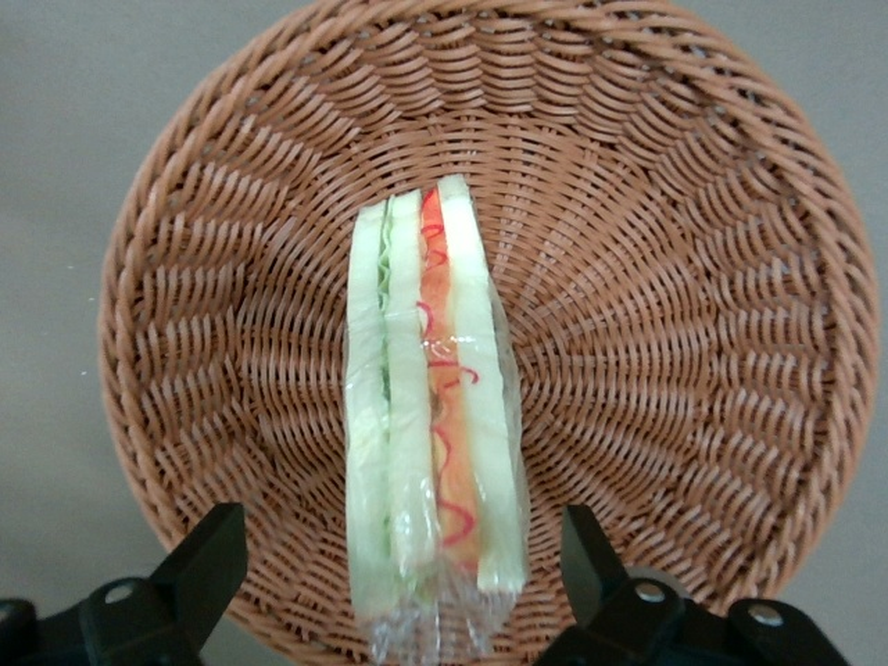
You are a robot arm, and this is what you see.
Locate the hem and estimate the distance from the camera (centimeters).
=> not in the image
sandwich visible? (yes/no)
=> yes
Locate the basket weave and estimate the distance from the camera (centimeters).
=> x=194, y=292, 22.4cm
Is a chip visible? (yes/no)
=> no
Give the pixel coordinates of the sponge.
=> not in the image
